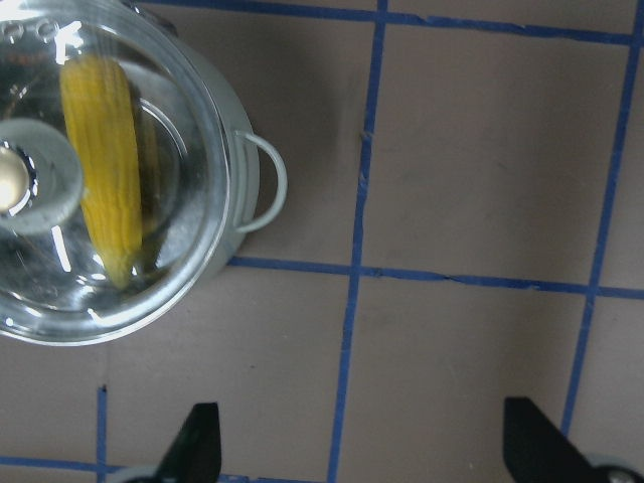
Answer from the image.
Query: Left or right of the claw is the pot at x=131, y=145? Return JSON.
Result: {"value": "left"}
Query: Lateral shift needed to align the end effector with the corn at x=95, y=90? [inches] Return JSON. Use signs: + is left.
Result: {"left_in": 7.1}
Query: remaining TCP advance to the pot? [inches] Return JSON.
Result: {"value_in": 8.5}
